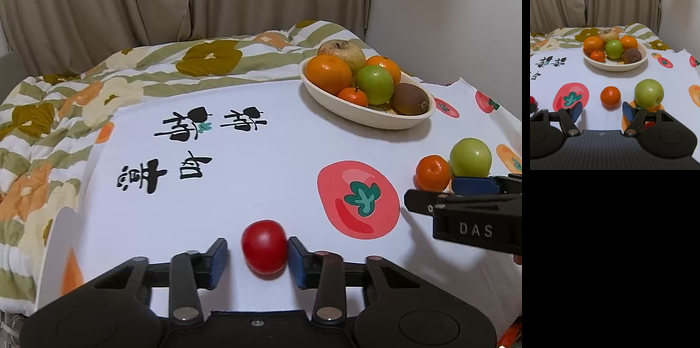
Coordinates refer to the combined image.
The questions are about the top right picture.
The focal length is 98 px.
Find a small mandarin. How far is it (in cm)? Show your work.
Pixel: (610, 96)
Edges: (610, 86), (610, 108)
Span in the image = 108 - 86 = 22 px
Real span ~ 3.8 cm
Depth = focal length * real span / span in the image = 98 * 3.8 / 22 = 16.9 cm
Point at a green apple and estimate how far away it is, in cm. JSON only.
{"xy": [649, 94], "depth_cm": 13.9}
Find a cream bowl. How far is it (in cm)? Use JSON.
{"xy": [613, 65], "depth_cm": 20.4}
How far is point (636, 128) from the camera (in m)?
0.061
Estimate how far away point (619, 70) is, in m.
0.220
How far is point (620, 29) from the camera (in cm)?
102.6
